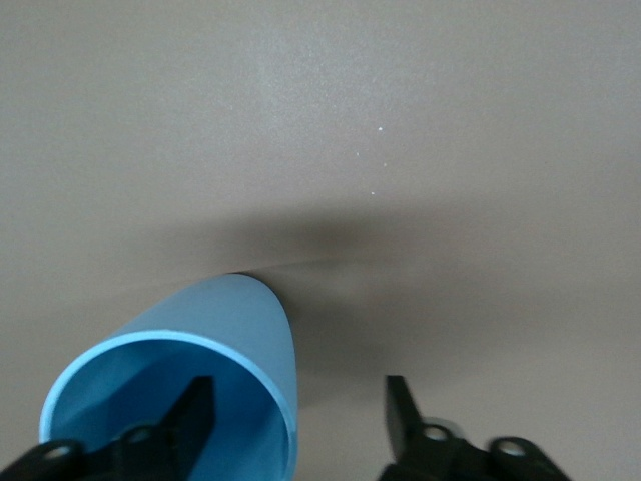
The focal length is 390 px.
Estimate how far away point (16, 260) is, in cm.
20.5
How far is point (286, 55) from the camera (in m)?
0.186
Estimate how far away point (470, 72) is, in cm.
19.1
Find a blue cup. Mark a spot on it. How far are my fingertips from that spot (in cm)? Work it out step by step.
Where the fingertips would meet: pixel (299, 391), depth ~ 16.4 cm
Blue cup: pixel (223, 330), depth ~ 12.6 cm
Forward = object depth - fingertip depth = 12.6 - 16.4 = -3.8 cm
Right of the fingertips ~ -2.2 cm
Down from the fingertips ~ -3.4 cm
Distance = sqrt(forward**2 + right**2 + down**2) = sqrt((-3.8)**2 + (-2.2)**2 + (-3.4)**2) = 5.6 cm
